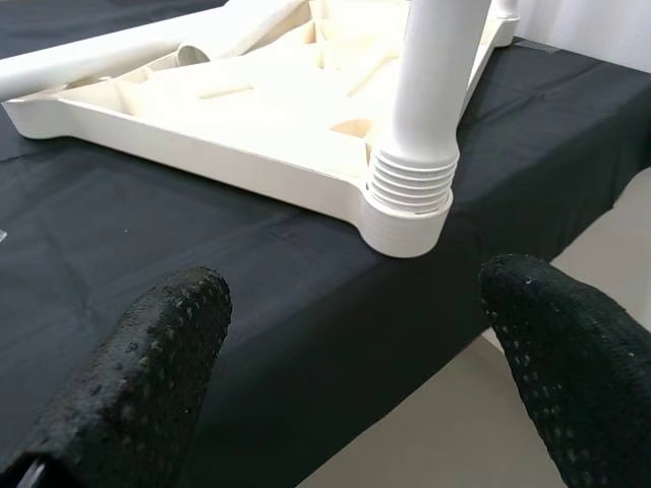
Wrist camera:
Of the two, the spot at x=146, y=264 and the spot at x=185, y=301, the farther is the spot at x=146, y=264.
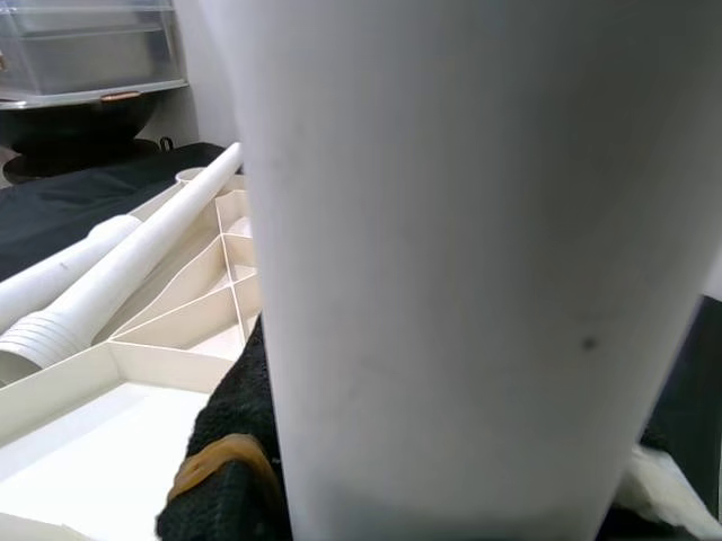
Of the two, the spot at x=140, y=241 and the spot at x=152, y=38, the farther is the spot at x=152, y=38.
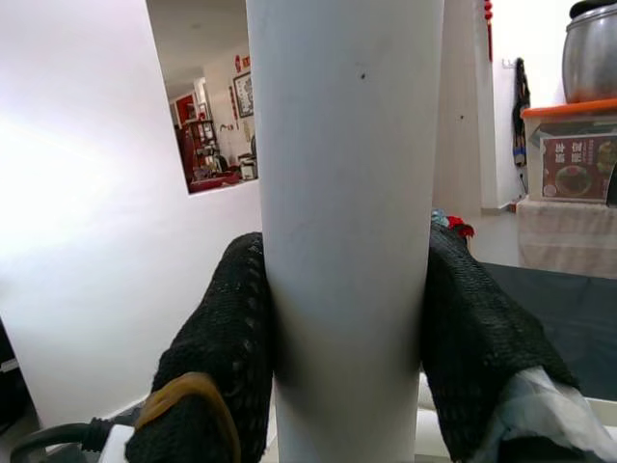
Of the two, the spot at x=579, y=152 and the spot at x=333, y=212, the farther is the spot at x=579, y=152.
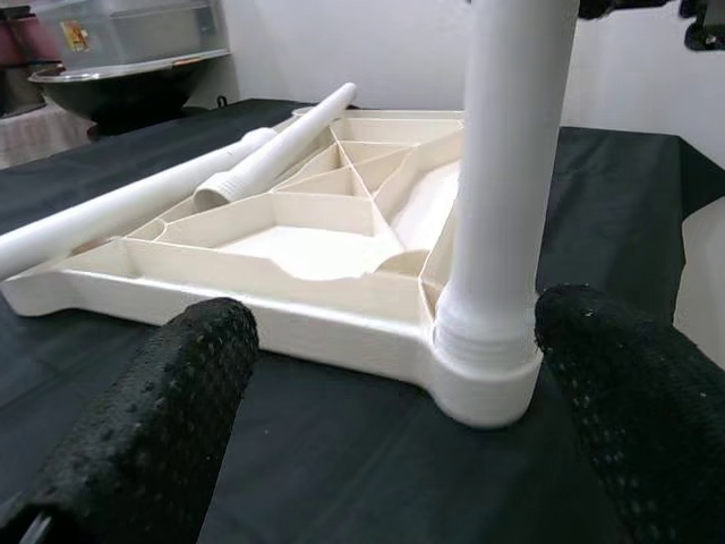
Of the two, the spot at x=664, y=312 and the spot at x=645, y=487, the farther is the spot at x=664, y=312.
